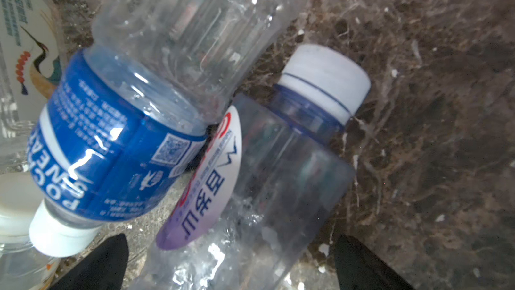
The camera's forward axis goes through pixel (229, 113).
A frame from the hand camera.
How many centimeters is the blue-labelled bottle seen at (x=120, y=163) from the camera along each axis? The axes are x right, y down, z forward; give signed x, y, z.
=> (-3.9, 1.3, 7.6)
